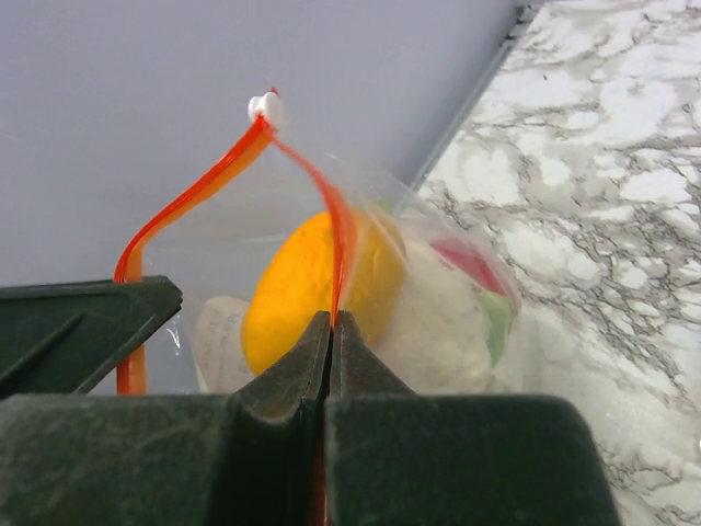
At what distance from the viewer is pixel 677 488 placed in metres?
0.317

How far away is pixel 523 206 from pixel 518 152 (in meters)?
0.081

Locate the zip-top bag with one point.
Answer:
(438, 318)

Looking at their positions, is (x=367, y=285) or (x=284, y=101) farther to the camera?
(x=284, y=101)

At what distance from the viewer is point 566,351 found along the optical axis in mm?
402

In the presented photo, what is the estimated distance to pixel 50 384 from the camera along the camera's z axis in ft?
0.521

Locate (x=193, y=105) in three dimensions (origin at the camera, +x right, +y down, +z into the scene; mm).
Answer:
(-167, -166, 446)

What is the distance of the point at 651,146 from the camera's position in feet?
1.435

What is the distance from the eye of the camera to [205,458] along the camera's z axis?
3.1 cm

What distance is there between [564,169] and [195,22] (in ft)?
1.383

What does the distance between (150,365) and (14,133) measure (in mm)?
287

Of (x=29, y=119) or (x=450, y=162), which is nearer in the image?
(x=29, y=119)

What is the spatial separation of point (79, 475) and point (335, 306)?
0.406 feet

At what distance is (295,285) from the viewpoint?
17.0 centimetres

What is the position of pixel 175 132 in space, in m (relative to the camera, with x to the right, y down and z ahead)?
(-0.185, -0.139, 0.445)

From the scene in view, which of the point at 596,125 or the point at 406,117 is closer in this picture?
the point at 596,125

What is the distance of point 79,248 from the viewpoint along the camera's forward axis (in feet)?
1.413

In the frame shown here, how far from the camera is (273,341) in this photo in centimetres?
16.5
